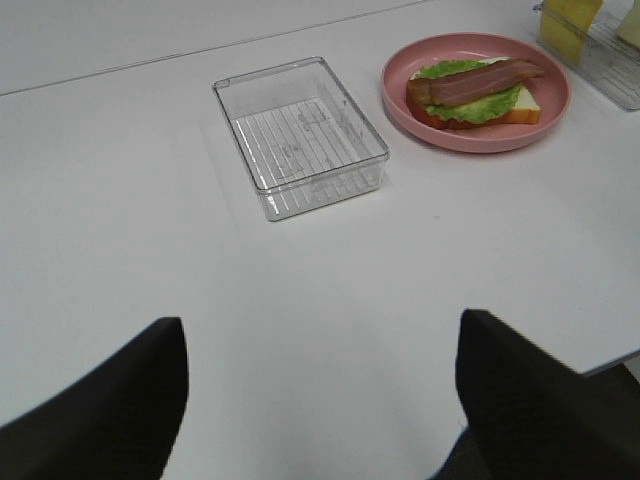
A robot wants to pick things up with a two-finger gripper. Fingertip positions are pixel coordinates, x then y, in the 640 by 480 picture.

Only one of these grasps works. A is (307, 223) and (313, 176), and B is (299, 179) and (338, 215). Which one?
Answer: A

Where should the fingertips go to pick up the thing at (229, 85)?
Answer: [[327, 124], [368, 112]]

